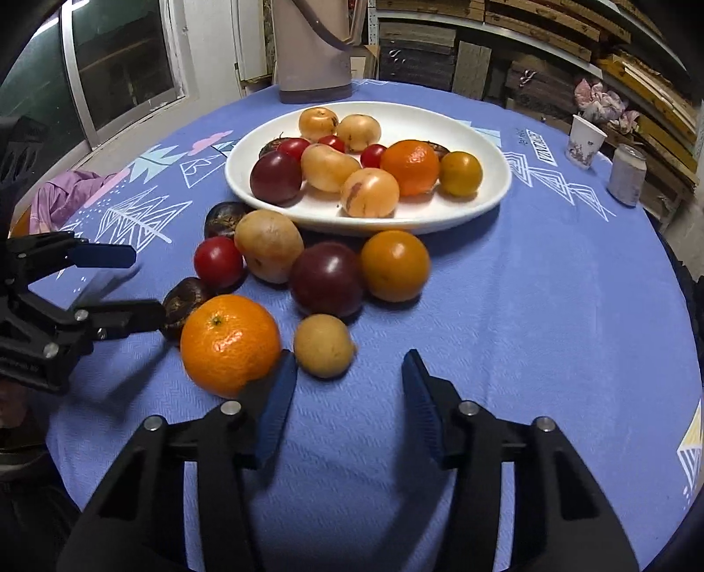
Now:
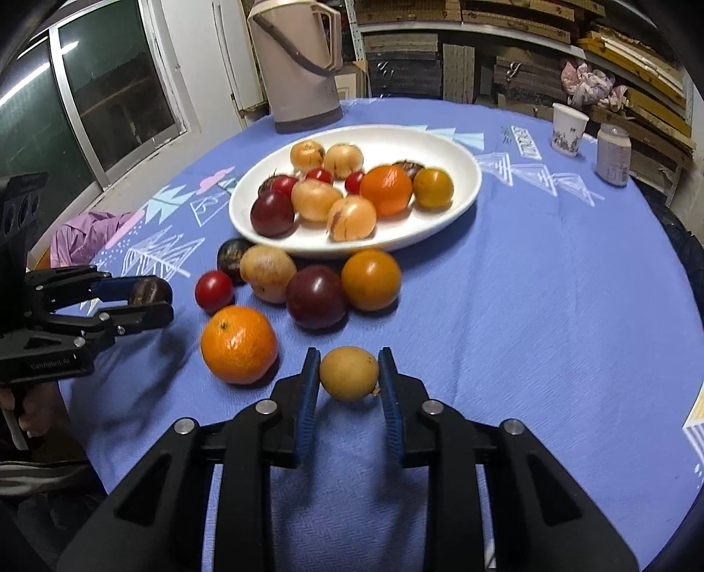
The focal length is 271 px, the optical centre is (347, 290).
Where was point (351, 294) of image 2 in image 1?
[372, 280]
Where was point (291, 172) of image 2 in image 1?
[299, 137]
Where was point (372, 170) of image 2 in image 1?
[397, 144]
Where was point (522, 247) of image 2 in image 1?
[544, 251]
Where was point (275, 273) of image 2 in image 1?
[278, 246]
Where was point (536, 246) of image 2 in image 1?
[557, 252]
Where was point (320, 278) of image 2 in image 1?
[336, 257]
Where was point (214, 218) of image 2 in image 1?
[205, 181]
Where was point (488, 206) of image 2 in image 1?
[510, 204]
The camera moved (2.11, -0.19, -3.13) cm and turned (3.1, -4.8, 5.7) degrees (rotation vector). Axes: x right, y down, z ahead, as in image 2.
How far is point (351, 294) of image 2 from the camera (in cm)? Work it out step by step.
In image 1: (372, 280)
Lens distortion: small
Without the rotation = (372, 280) rotated by (-3.1, 4.8, -5.7) degrees = (395, 291)
Disparity in x = 395 - 351 = 44 px
Pixels from centre = 395 - 347 = 48 px
Depth = (focal length × move right - pixels from centre × move ahead) / disparity = (271 × 2.11 - 48 × (-3.13)) / 44 = (571.81 - (-150.24)) / 44 = 722.05 / 44 = 16.4 cm
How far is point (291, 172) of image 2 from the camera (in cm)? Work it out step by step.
In image 1: (299, 137)
Lens distortion: too large to triangulate
Depth ≈ 32.0 cm
